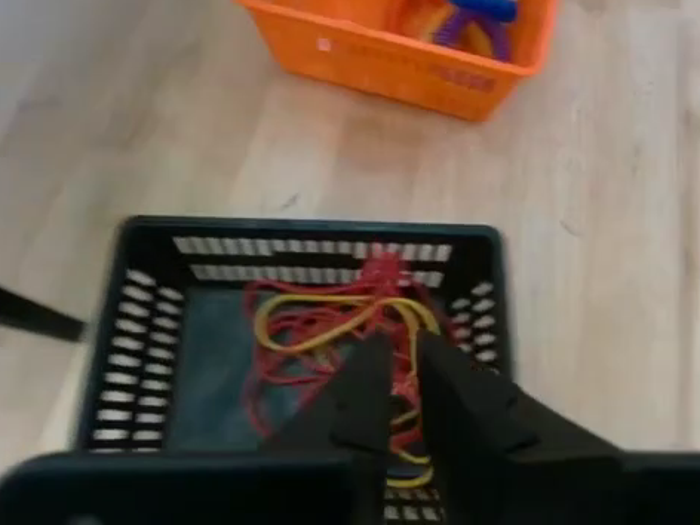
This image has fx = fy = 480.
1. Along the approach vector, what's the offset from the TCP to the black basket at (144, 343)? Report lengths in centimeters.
8.1 cm in the pointing direction.
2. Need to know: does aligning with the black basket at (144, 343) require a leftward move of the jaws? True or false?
true
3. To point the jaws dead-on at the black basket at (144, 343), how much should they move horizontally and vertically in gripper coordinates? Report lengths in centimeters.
The gripper should go 9.9 cm to the left and 4.5 cm down.
